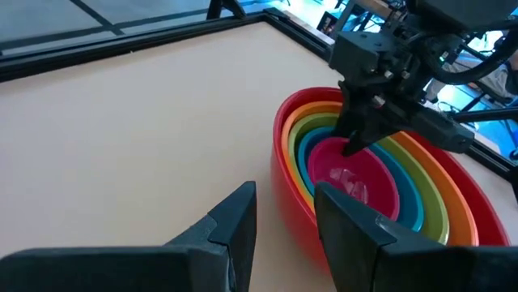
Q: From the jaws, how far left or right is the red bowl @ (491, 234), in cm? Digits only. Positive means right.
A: 22.4
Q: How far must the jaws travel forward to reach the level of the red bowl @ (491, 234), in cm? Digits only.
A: 12.3
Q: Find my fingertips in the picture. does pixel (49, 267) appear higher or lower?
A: lower
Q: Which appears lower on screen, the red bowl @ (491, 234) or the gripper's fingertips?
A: the red bowl @ (491, 234)
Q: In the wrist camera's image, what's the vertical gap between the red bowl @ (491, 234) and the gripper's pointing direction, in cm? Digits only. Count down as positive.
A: 11.6
